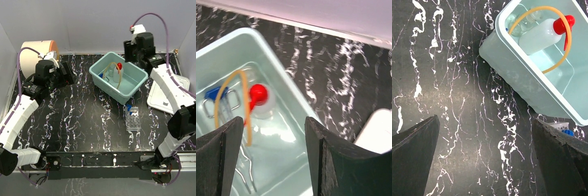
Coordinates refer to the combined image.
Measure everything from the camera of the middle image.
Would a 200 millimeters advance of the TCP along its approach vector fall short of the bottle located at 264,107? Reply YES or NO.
NO.
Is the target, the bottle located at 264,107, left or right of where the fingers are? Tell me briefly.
Aligning the TCP with the bottle located at 264,107 requires a shift to the left.
